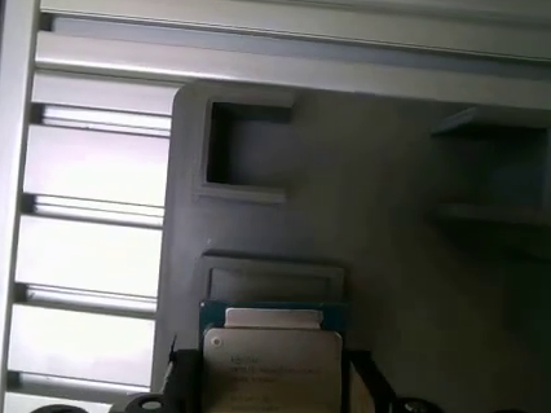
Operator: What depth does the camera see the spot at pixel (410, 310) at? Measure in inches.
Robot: About 8.6 in.
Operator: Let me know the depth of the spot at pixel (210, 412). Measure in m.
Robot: I'd estimate 0.154 m.
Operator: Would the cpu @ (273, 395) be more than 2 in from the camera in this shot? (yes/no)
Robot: Yes.
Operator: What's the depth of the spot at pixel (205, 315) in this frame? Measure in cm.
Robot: 15.5 cm.
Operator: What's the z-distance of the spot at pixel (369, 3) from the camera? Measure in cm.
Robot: Roughly 22.2 cm from the viewpoint.
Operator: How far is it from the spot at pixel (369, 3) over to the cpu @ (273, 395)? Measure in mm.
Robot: Roughly 164 mm in a straight line.
